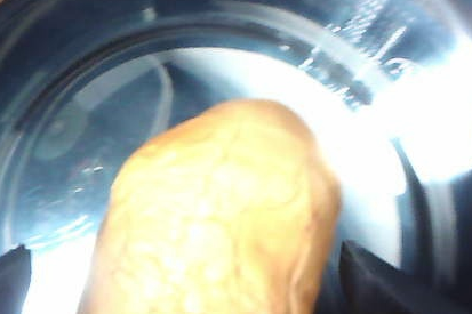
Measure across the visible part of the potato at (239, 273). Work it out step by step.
Real span ≈ 4.2 cm
Endpoints: (97, 242), (318, 290)
Span in the image = √((318 − 97)² + (290 − 242)²) = 226 px
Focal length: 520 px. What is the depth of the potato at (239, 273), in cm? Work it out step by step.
Distance from the camera = focal length × real span ÷ span in the image = 520 × 4.2 ÷ 226 = 9.7 cm
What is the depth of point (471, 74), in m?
0.13
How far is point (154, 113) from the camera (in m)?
0.17
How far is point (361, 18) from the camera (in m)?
0.14
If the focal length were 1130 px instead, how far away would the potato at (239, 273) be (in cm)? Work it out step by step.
Distance from the camera = focal length × real span ÷ span in the image = 1130 × 4.2 ÷ 226 = 21.0 cm
